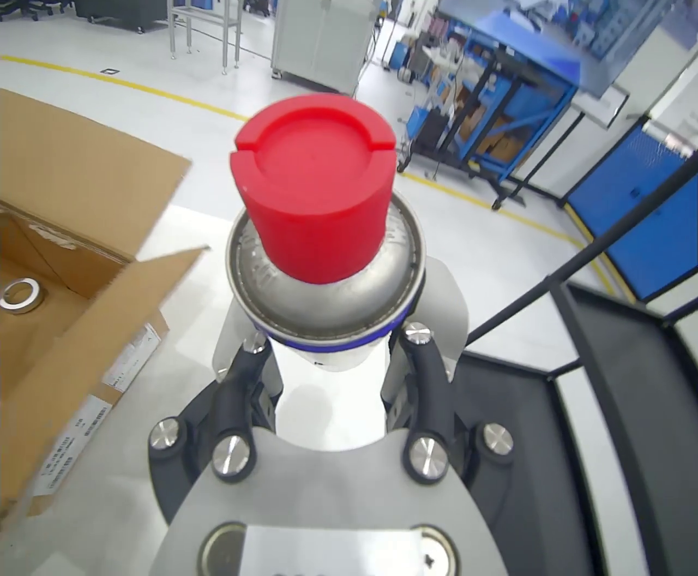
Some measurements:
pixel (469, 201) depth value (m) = 2.29
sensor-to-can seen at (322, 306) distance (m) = 0.08
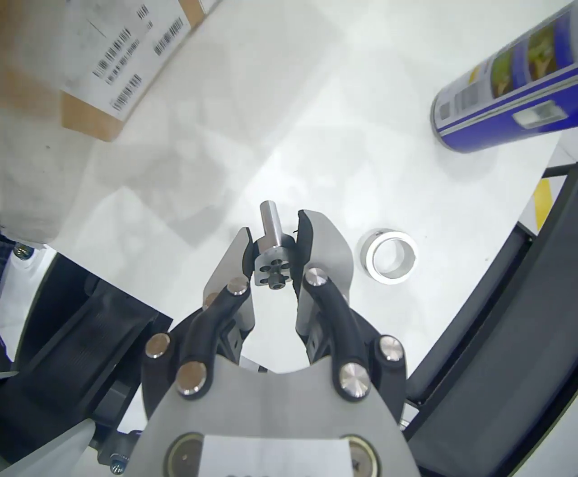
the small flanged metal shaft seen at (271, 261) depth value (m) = 0.11
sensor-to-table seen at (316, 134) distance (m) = 0.19
